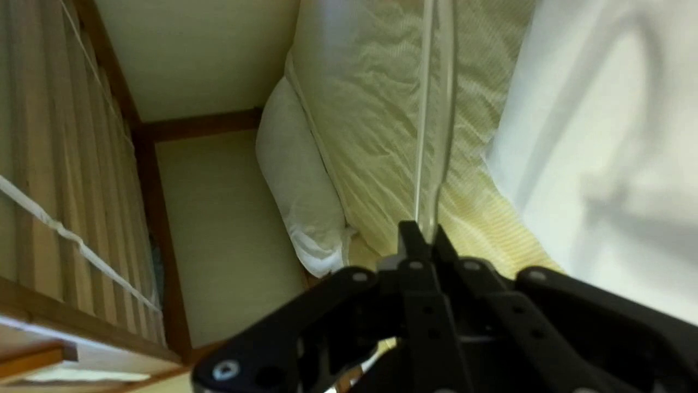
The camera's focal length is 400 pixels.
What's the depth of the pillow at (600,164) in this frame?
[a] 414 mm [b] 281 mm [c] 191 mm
[b]
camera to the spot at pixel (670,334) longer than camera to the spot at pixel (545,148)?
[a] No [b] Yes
[a]
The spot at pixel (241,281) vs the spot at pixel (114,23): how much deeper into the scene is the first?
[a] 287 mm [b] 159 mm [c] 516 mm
[c]
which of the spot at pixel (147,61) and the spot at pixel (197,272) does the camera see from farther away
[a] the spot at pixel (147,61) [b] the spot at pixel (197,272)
[b]
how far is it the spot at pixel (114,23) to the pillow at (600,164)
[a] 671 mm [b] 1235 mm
[b]
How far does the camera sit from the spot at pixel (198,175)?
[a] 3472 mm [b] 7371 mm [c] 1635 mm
[c]
